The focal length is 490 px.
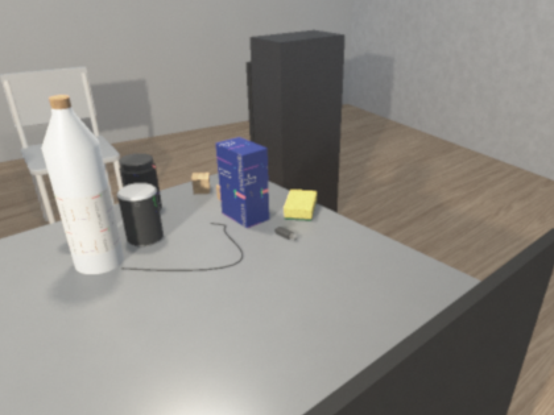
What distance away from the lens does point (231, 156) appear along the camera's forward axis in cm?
103.1

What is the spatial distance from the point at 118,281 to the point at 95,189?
0.556 feet

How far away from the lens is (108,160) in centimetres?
272.6

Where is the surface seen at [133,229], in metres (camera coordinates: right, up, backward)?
(-0.281, -0.046, -0.992)

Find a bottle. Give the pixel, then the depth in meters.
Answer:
[81, 190], 0.857 meters

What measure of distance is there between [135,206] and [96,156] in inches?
5.47

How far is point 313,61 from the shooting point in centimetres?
248.6

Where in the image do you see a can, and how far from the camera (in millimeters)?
(140,215), 978 millimeters

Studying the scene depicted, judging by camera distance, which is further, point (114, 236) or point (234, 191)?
point (234, 191)

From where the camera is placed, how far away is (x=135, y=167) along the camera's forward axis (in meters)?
1.076

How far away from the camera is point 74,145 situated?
2.724ft

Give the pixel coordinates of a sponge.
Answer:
[300, 206]

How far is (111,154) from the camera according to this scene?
2758 millimetres

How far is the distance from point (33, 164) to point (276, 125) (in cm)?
126.1

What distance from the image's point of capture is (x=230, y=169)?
1.051 metres

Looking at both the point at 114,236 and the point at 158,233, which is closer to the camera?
the point at 114,236

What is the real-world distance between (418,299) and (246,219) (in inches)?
16.26

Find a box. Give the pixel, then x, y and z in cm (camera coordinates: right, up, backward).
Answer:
(243, 181), at (-6.8, 5.3, -102.4)

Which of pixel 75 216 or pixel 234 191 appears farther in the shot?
pixel 234 191

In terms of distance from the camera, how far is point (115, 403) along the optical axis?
25.52 inches

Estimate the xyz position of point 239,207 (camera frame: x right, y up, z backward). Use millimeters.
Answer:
(-80, -1, -1069)
